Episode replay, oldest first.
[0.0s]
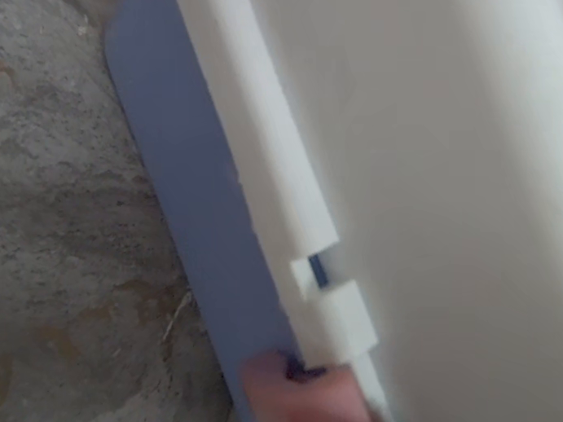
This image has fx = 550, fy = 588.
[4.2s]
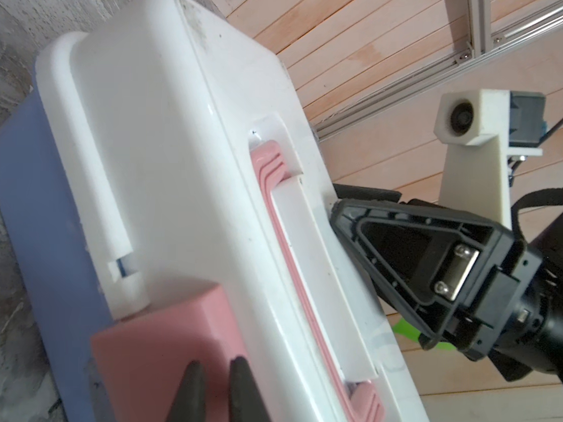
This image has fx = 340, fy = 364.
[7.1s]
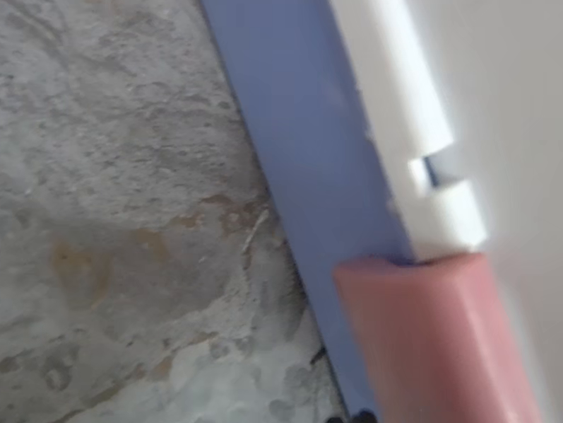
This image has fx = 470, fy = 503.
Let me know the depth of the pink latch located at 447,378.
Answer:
8.9 cm
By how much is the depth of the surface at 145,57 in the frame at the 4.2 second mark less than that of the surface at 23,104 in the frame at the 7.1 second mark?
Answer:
2.6 cm
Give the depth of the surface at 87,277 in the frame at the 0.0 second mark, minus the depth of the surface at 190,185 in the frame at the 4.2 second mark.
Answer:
5.1 cm
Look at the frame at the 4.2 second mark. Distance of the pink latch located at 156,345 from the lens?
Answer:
9.9 cm
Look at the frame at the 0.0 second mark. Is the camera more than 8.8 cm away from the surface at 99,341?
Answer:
yes
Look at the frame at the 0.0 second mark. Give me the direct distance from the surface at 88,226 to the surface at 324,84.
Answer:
9.4 cm
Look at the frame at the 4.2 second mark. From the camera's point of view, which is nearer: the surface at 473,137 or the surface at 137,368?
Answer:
the surface at 137,368
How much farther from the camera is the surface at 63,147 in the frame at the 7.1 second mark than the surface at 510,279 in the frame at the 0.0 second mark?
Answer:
5.9 cm
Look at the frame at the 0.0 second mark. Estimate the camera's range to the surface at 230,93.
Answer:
10.1 cm
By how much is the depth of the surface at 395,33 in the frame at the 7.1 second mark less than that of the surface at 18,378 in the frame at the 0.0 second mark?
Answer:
6.0 cm
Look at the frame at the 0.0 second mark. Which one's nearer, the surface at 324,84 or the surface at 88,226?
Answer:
the surface at 324,84
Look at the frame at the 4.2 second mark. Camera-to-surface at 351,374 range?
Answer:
16.9 cm
